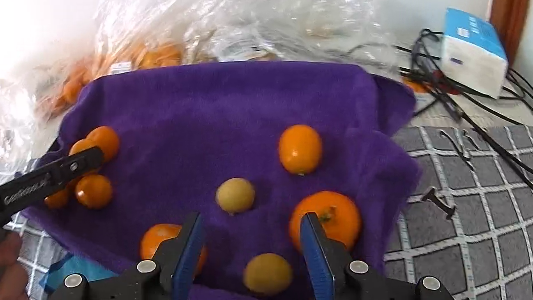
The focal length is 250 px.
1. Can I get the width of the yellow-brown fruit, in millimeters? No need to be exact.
28 millimetres.
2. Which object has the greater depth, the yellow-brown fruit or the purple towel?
The purple towel.
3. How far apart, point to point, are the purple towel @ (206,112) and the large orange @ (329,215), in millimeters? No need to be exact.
168 millimetres.
